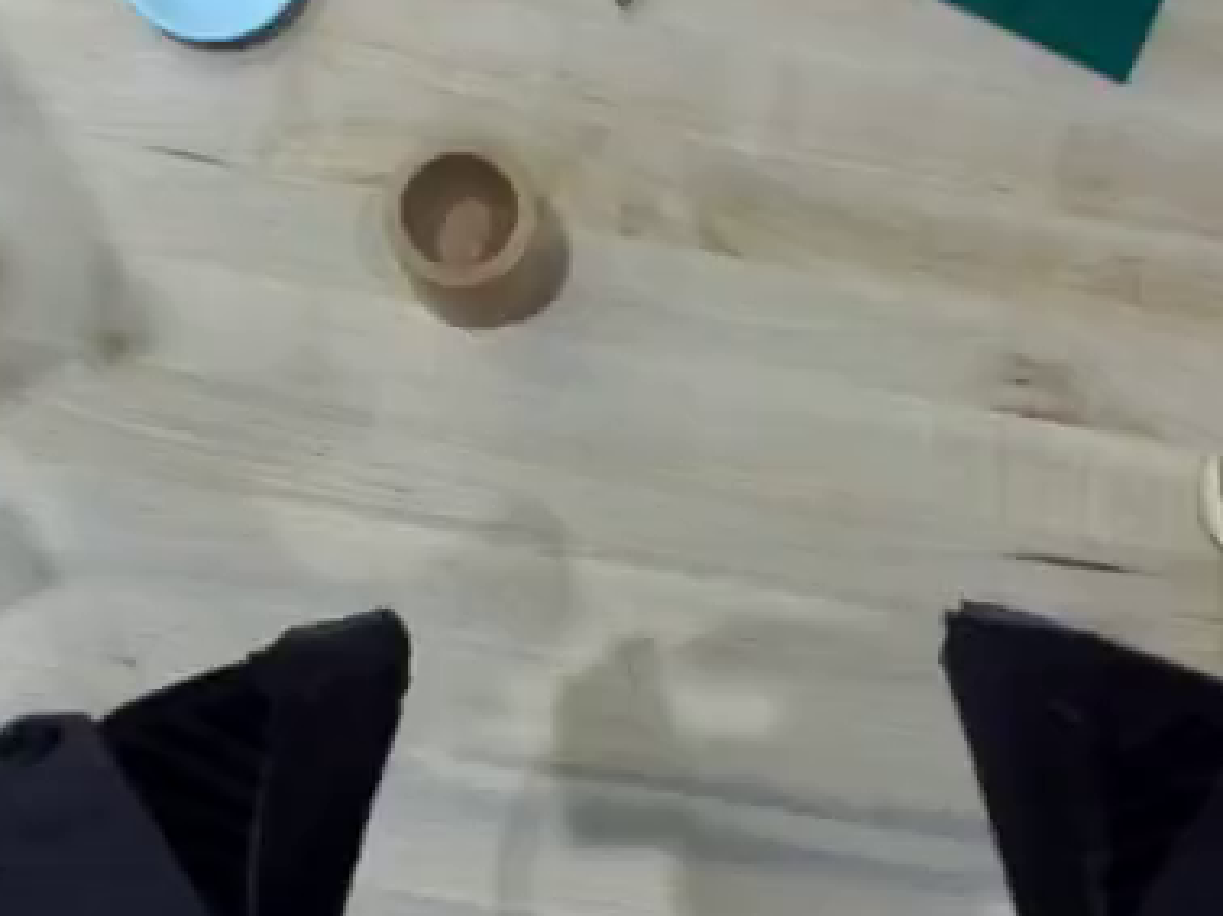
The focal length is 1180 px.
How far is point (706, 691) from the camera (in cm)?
48.3
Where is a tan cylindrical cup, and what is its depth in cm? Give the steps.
Location: (477, 234)
Edge pixels: (428, 153), (523, 319)
Apparent size = √((523 − 428)² + (319 − 153)²) = 191 px
True size ≈ 7.2 cm
Depth = focal length × true size / apparent size = 1180 × 7.2 / 191 = 44.5 cm
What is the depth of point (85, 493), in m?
0.48
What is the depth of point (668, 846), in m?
0.48
